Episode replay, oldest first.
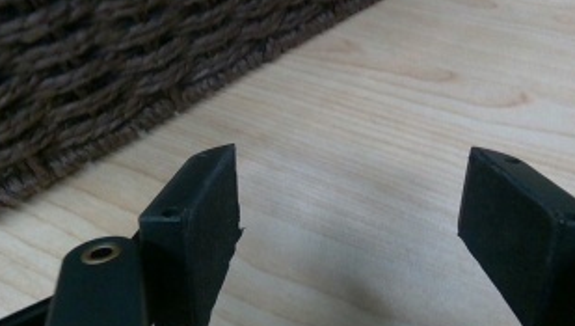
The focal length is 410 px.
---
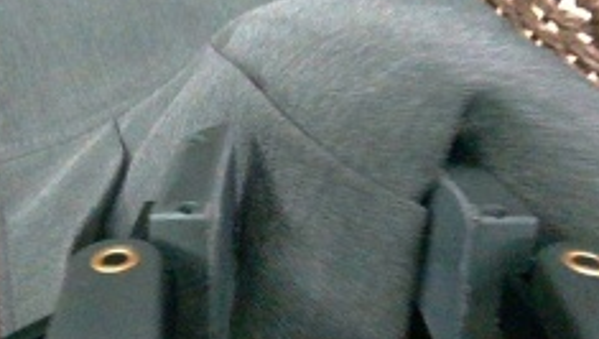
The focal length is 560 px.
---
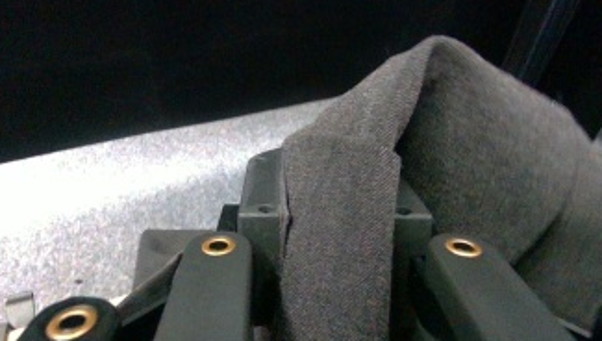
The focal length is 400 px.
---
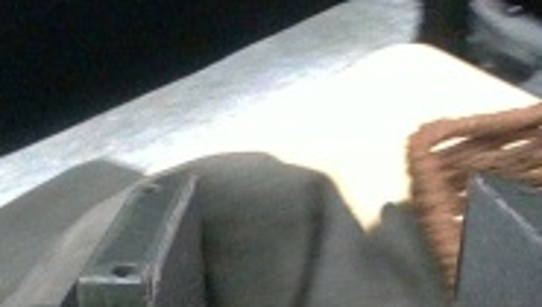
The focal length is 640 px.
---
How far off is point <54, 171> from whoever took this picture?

Point <54, 171> sits 1.176 m from the camera.

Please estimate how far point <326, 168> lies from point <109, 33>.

The estimated distance from point <109, 33> to point <326, 168> is 0.896 m.

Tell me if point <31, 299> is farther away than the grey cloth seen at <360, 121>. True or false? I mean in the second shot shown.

True

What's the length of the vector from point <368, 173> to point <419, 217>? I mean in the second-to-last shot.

Point <419, 217> lies at a distance from point <368, 173> of about 0.013 m.

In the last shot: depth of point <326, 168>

The range from the camera to point <326, 168> is 0.393 m.

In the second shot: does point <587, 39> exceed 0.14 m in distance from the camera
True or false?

True

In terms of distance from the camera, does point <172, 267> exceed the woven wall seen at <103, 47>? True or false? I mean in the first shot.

False

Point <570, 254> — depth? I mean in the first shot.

Seen from the camera, point <570, 254> lies at a depth of 0.065 m.

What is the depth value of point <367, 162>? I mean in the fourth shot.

Point <367, 162> appears at a camera distance of 0.391 m.

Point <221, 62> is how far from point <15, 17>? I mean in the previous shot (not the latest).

Straight-line distance, point <15, 17> to point <221, 62>: 0.457 m.

